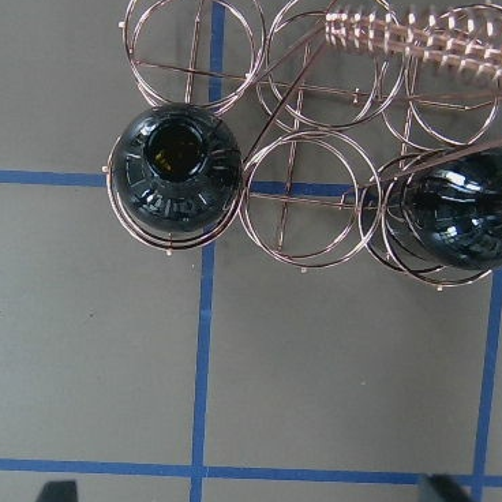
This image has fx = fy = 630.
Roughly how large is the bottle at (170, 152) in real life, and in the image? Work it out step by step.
Real size ≈ 6.9 cm
Opposite edges: (150, 109), (204, 227)
Size in pixels = √((204 − 150)² + (227 − 109)²) = 130 px
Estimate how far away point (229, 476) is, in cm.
53.0
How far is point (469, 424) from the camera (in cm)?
52.8
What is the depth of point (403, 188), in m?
0.39
